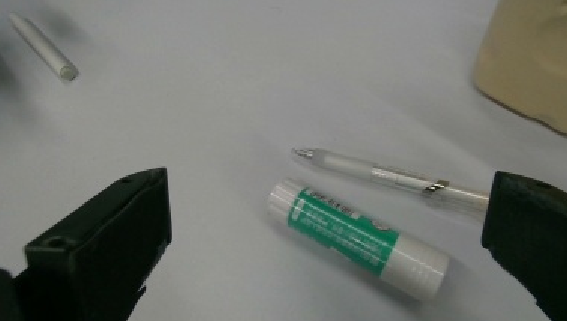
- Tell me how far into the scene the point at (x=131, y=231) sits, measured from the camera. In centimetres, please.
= 7.2
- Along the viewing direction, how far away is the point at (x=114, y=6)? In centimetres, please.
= 34.0
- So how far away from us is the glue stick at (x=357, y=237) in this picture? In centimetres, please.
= 16.4
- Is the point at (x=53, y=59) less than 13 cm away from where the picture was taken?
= no
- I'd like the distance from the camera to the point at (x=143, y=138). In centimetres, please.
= 25.3
